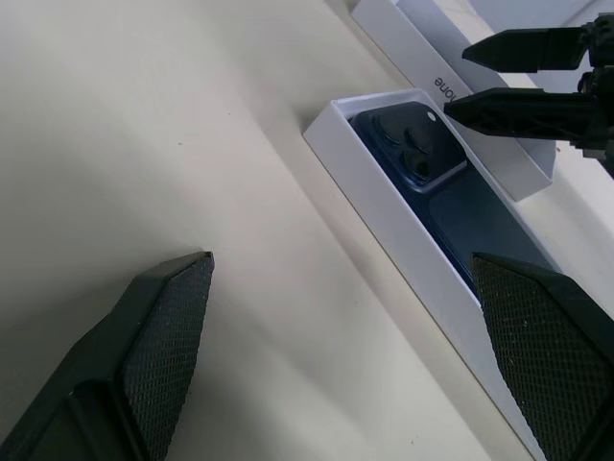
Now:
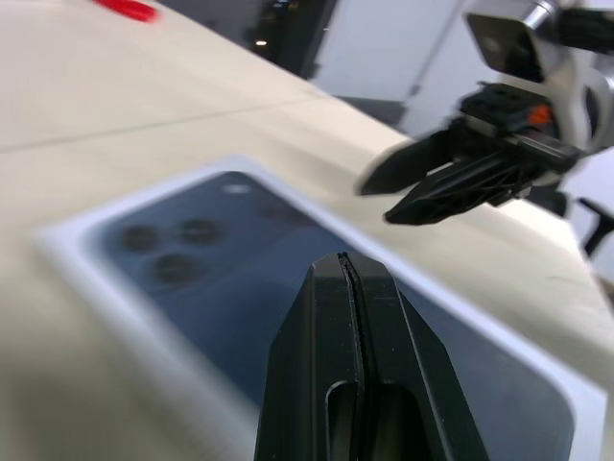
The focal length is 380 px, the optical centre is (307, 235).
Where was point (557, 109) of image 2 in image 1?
out of view
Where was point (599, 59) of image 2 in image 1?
out of view
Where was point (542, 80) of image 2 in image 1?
out of view
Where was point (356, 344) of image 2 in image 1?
on the gripper
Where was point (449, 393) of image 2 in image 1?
on the gripper
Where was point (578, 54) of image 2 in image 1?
out of view
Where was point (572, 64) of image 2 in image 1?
out of view
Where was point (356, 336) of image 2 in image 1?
on the gripper
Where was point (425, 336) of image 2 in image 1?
on the gripper
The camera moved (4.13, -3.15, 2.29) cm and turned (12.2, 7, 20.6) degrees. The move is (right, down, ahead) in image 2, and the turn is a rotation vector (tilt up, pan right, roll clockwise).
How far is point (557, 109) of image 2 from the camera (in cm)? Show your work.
Match in image 1: out of view, so can't triangulate
Depth: about 18.5 cm
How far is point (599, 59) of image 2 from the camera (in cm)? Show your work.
Match in image 1: out of view, so can't triangulate
Depth: about 17.8 cm
